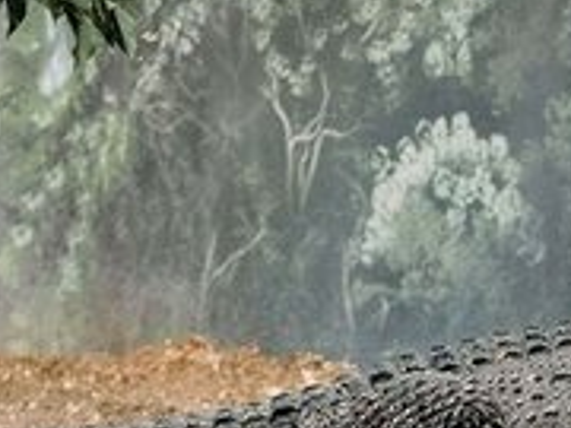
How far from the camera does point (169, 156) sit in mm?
8979

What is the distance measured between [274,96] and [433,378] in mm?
3800

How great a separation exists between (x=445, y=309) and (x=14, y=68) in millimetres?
2447

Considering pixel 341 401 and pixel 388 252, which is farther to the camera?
pixel 388 252

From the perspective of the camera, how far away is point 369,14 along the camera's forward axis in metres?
8.36

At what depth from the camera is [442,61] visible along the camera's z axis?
8.12m

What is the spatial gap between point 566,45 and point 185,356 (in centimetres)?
199

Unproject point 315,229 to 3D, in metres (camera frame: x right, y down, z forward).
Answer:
(0.12, 0.06, 8.43)

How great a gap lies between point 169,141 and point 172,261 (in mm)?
511

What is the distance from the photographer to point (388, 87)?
8267 millimetres

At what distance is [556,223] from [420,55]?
3.12ft

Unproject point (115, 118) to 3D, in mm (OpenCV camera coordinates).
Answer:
(-719, -403, 9145)

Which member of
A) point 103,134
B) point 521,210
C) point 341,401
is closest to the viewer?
point 341,401

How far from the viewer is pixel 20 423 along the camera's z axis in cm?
720

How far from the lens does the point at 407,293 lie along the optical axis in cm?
813

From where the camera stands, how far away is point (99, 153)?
30.1ft

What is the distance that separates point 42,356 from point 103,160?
2.88 feet

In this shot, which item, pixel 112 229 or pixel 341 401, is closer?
pixel 341 401

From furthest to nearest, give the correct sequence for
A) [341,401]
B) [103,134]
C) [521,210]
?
[103,134], [521,210], [341,401]

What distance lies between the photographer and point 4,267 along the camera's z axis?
9268mm

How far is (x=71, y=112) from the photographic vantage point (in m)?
9.26

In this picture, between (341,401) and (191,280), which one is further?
(191,280)

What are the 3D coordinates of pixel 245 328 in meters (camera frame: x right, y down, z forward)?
(-0.16, 0.46, 8.60)
